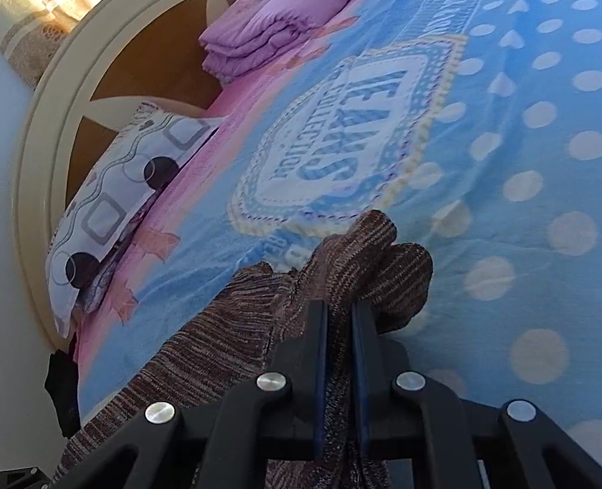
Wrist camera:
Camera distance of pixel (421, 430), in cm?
Depth: 6.8 cm.

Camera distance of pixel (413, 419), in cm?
Depth: 7.2 cm.

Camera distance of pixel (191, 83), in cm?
Depth: 108.4 cm.

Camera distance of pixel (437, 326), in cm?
Depth: 19.3 cm.

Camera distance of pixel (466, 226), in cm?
Depth: 21.7 cm.

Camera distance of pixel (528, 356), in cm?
Depth: 14.7 cm.

